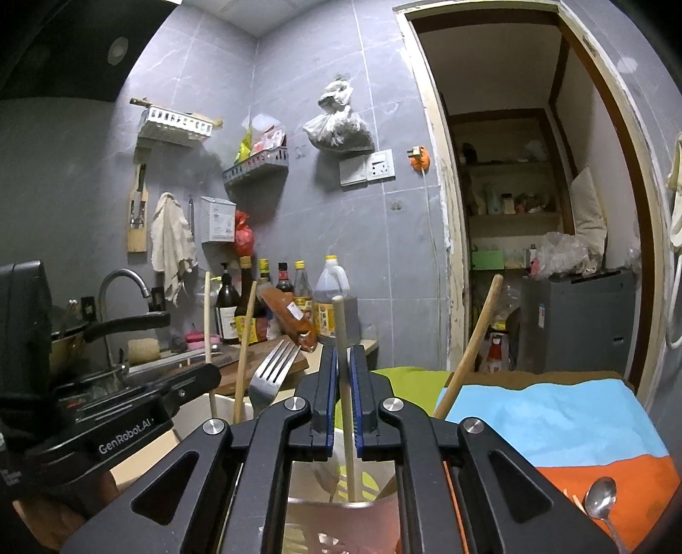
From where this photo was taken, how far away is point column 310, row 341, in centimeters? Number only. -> 69.6
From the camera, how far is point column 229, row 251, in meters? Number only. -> 0.916
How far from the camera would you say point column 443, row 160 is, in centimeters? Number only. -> 61.1
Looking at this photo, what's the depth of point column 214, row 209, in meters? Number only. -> 0.784
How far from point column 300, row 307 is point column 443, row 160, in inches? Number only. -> 23.5
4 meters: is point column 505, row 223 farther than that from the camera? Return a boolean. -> false
